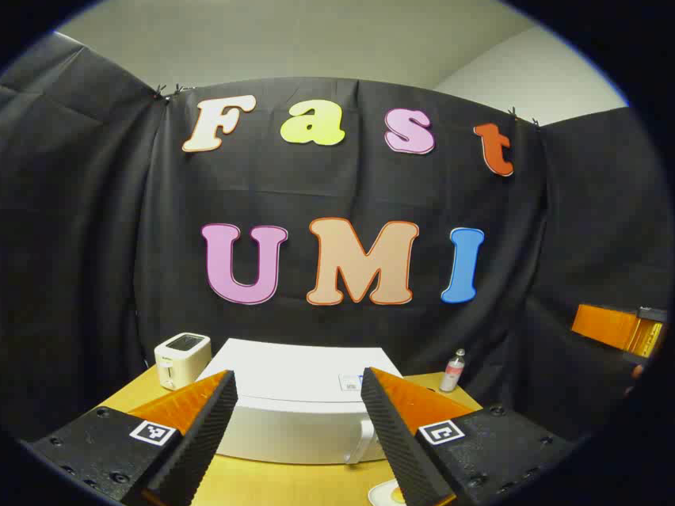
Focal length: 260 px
camera proximity the point at <139, 404> vs the point at <228, 257>: point at <139, 404>
distance from camera to the point at <245, 417> (mm): 291
depth of the point at <201, 297> (mm): 777
est. distance the point at <245, 417> to the point at <211, 134> (mm): 1027
the point at <173, 89> camera depth (mm): 854
